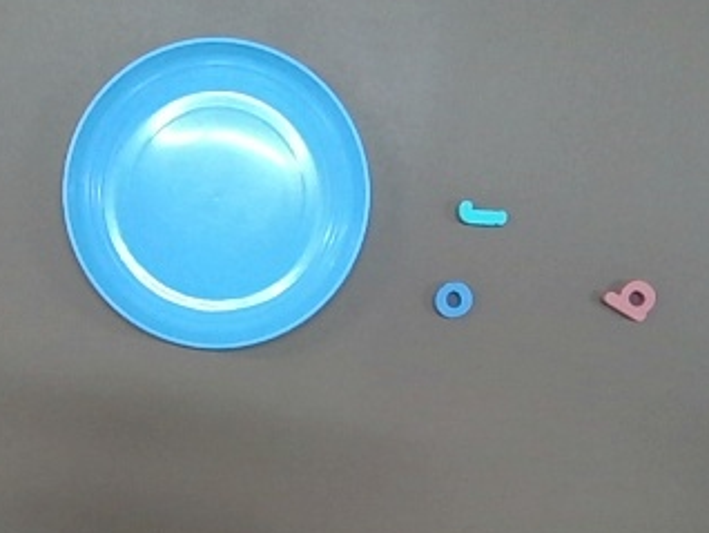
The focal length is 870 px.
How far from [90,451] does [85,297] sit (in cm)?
10.8

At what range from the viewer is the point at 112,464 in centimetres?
58.0

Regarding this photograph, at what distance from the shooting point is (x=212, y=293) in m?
0.58

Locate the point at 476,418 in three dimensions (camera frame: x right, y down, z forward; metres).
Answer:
(0.083, 0.108, 0.619)

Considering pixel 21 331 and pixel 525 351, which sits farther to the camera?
pixel 525 351

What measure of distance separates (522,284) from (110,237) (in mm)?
282

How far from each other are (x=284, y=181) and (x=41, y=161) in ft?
0.53

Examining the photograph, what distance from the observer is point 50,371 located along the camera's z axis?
56.9cm

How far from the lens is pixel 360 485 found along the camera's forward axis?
0.61 meters

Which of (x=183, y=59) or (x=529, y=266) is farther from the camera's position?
(x=529, y=266)

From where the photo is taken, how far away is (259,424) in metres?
0.59

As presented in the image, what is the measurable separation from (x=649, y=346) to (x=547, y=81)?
0.20 m

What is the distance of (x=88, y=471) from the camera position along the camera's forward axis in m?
0.58

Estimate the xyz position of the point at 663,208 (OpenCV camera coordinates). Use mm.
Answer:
(206, -37, 630)

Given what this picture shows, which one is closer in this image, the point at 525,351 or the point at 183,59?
the point at 183,59

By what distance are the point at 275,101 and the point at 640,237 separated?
266 millimetres

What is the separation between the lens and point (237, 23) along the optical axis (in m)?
0.57

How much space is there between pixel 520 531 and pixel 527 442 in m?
0.07

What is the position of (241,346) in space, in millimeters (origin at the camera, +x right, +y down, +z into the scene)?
(-75, 53, 565)

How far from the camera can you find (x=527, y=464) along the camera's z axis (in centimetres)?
62.8

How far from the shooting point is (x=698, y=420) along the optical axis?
64.6 centimetres
